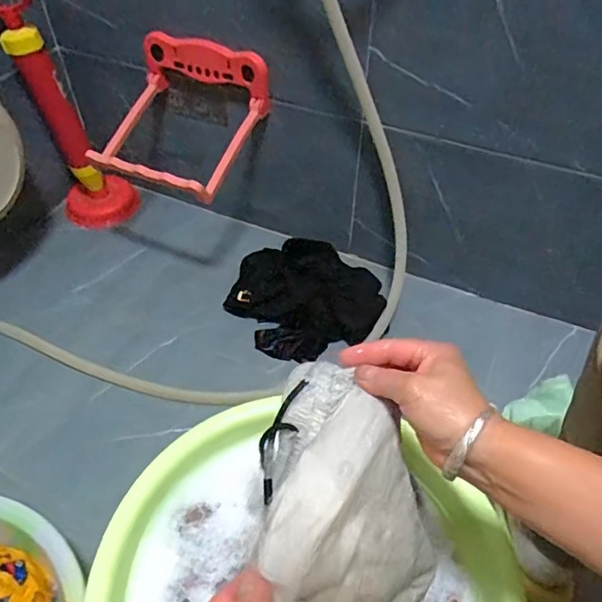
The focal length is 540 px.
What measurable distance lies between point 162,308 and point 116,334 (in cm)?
9.4

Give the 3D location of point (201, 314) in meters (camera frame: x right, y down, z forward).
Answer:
(-0.177, 0.024, 0.957)

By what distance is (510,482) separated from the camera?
34.9cm

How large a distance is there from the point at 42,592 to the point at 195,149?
0.784m

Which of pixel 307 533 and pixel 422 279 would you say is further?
pixel 422 279

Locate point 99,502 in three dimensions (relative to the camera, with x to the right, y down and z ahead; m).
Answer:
(-0.279, 0.280, 0.743)

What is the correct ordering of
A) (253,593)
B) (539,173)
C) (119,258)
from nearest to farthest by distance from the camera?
(253,593)
(539,173)
(119,258)

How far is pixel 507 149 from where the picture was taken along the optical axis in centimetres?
77.5

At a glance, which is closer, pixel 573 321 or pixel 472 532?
pixel 472 532

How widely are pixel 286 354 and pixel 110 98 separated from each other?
2.004ft

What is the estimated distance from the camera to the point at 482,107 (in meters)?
0.745

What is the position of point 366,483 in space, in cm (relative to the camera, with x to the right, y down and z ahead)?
(4.8, 13.5, 39.6)

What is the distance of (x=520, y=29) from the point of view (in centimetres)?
65.6

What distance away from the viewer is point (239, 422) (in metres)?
0.626

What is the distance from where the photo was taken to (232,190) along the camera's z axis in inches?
42.50

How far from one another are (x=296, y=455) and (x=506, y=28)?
582mm

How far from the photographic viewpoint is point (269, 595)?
1.086 ft

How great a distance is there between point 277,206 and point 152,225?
26.8 cm

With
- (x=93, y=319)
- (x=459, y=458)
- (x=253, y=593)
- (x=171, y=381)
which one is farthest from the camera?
(x=93, y=319)

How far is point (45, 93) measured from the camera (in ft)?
3.357

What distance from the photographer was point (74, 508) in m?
0.737

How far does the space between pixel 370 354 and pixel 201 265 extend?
2.240 feet

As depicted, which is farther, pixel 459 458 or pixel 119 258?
pixel 119 258
